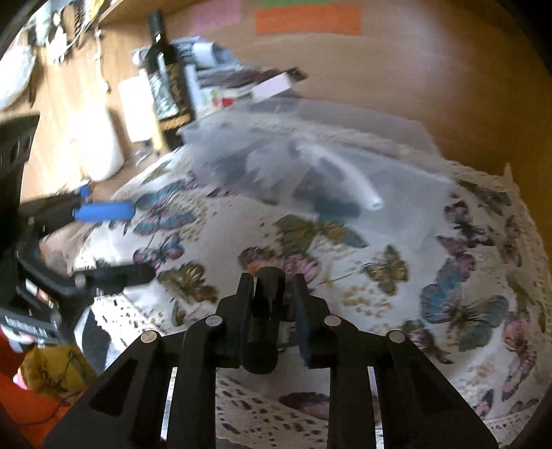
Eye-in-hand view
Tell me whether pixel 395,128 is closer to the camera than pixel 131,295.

No.

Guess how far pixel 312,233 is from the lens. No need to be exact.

Estimated at 0.18 m.

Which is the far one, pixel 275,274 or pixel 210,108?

The more distant is pixel 210,108.

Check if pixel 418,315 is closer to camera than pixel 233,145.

Yes.

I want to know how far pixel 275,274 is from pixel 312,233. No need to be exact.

About 0.07 m apart.

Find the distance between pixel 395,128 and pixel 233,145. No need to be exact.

My estimate is 0.21 m.

